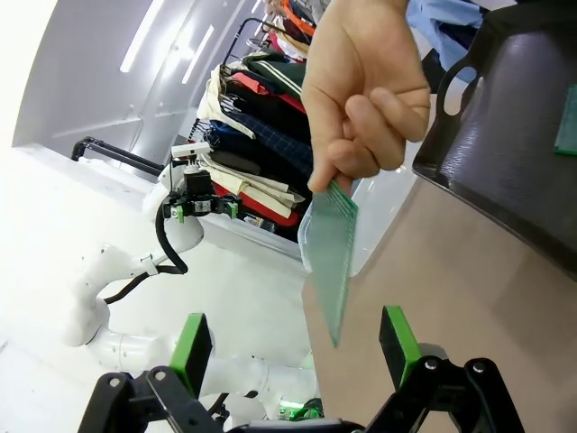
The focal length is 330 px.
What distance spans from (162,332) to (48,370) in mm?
1493

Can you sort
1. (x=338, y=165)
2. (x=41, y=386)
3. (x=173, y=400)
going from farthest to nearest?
(x=41, y=386), (x=338, y=165), (x=173, y=400)

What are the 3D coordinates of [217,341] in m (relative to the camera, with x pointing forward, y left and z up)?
(2.010, 0.471, -0.766)

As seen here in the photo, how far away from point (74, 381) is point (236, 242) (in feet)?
6.956

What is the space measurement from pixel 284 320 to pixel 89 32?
247.3 centimetres

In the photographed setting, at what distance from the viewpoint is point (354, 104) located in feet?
0.668

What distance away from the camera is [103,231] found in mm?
1727

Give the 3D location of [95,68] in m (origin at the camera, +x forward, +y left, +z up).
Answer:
(2.106, 1.591, 1.283)

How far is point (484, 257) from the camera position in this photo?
1.132 feet

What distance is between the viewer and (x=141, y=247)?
1773 mm

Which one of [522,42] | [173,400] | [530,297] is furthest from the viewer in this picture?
[522,42]

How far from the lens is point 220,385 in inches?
29.60

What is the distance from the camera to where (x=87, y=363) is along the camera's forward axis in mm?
2143

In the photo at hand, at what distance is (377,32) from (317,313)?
2.069ft

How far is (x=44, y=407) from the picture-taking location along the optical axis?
6.087ft

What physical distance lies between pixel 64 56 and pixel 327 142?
2361mm

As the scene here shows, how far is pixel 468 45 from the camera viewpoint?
4.055 feet

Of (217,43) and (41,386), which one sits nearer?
(41,386)

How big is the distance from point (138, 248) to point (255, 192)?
0.773 meters

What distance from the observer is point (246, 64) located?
1604mm

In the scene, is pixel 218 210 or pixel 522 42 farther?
pixel 218 210

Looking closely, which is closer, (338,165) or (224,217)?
(338,165)

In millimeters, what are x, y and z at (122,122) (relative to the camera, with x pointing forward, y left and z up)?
(3227, 1897, 1163)
